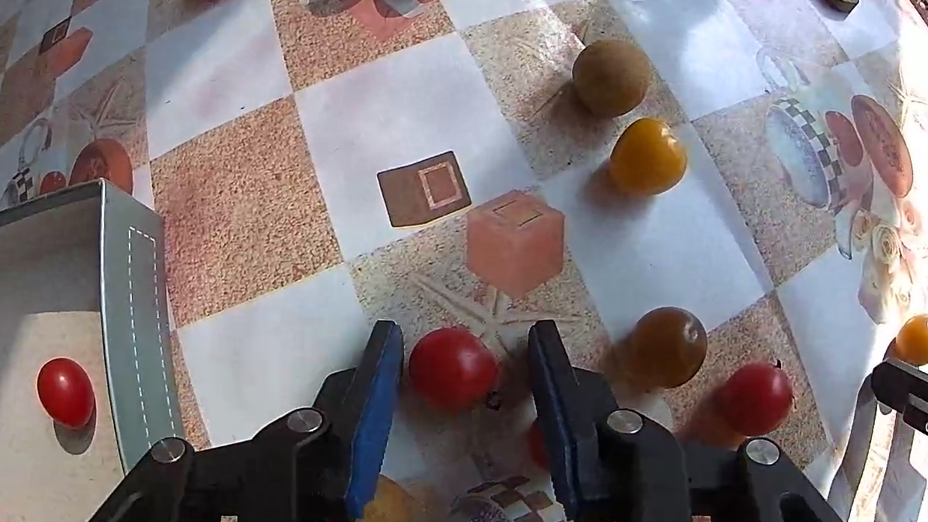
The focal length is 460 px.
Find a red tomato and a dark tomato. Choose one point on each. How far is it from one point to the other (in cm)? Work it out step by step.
Red tomato: pixel (453, 368), depth ≈ 11.0 cm
Dark tomato: pixel (669, 346), depth ≈ 11.0 cm
Difference in the image plane ≈ 5.7 cm
Depth difference = 11.0 - 11.0 = 0.0 cm
Distance = √(difference in the image plane² + depth difference²) = √(5.7² + 0.0²) = 5.7 cm
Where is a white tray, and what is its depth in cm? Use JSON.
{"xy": [135, 288], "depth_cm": 11.4}
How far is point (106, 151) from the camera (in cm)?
15.0
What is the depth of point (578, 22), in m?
0.17
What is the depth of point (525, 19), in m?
0.17
